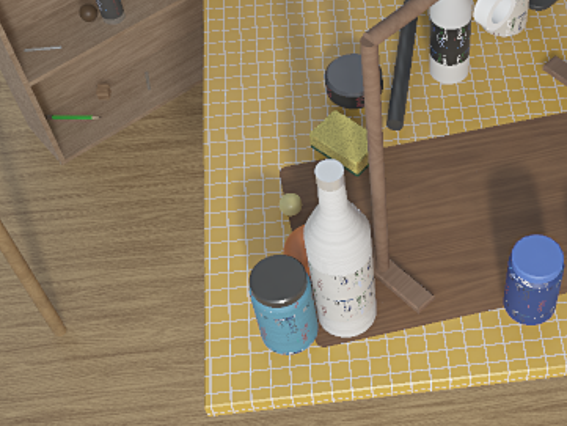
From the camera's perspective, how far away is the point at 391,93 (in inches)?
59.22

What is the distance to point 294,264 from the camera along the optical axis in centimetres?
122.1

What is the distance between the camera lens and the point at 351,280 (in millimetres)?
1197

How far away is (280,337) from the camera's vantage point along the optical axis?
1.260 m

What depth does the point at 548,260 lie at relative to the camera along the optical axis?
1201 mm

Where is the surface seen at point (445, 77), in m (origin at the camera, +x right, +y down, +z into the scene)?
(0.240, -0.202, 1.521)

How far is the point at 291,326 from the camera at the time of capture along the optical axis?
1.239 meters

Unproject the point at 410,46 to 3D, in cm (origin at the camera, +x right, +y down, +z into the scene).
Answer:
(19.1, -25.2, 155.1)

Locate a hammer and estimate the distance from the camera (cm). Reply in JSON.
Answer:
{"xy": [406, 38], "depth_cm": 155.7}

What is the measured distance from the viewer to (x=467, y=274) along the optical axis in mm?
1340

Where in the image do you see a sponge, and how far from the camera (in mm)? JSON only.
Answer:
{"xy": [341, 142], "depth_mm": 1449}

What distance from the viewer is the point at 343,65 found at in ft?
5.004
